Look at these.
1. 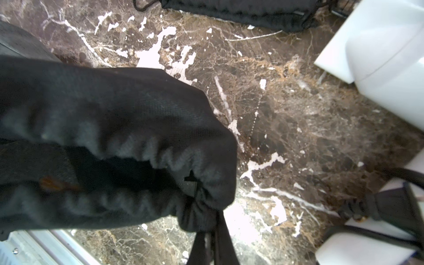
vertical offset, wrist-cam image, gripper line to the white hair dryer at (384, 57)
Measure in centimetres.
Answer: up: 8.6
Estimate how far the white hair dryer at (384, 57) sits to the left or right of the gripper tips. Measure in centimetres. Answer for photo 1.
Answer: right: 12.4
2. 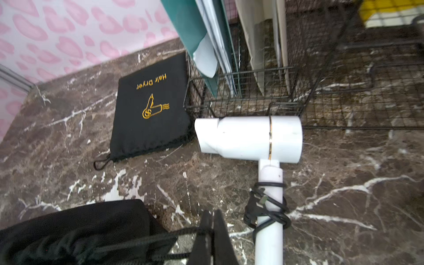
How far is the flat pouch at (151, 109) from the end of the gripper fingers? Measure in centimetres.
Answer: 32.6
